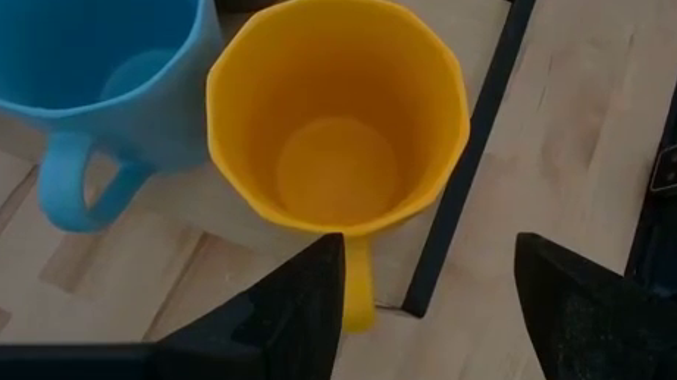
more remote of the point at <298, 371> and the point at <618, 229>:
the point at <618, 229>
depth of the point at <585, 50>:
44.2cm
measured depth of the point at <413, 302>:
23.5cm
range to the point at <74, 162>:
16.6cm
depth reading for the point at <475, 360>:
38.1cm
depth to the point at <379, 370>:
37.8cm
